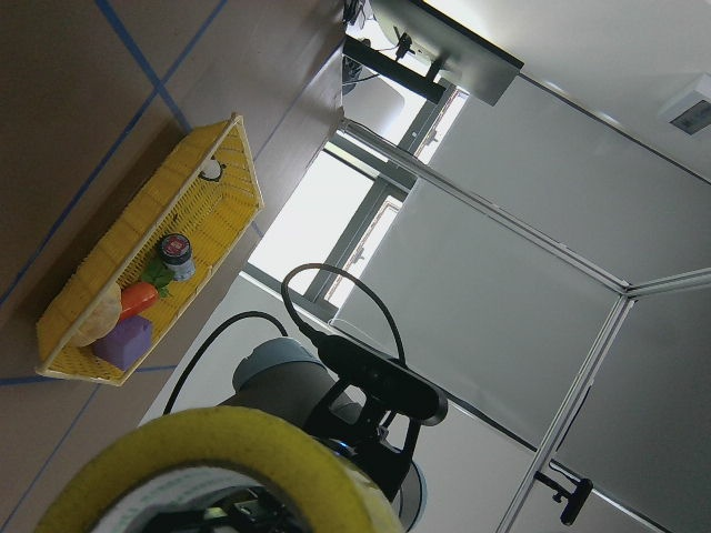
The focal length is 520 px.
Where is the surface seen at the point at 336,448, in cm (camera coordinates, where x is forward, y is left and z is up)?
(32.0, 1.2, -11.1)

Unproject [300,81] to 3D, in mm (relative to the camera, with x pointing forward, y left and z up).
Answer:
(963, 103, 350)

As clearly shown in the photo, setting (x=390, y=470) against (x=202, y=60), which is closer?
(x=390, y=470)

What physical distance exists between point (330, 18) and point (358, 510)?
0.921 meters

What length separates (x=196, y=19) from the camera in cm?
57.6

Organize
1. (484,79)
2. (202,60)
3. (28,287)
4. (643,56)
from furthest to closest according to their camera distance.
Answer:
1. (643,56)
2. (484,79)
3. (202,60)
4. (28,287)

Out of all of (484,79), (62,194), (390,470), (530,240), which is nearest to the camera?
(390,470)

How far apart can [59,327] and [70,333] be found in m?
0.024

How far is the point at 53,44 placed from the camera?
422 mm

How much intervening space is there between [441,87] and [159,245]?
0.689 m

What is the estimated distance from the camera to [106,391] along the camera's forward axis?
0.961 meters

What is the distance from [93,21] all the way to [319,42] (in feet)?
1.829

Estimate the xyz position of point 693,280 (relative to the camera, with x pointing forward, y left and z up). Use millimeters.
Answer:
(1130, -744, -26)

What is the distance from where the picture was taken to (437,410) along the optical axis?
302 millimetres

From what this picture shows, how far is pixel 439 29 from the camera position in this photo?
915 millimetres

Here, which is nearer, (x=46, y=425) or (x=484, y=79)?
(x=46, y=425)

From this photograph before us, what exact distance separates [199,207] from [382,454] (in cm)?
63.3

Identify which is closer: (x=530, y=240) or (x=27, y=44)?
(x=27, y=44)

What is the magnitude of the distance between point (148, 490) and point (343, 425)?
218 mm

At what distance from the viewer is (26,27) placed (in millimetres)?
391

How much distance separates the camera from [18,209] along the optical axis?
49.4cm

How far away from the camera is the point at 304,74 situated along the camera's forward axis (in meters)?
0.968

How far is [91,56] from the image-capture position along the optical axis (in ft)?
1.531
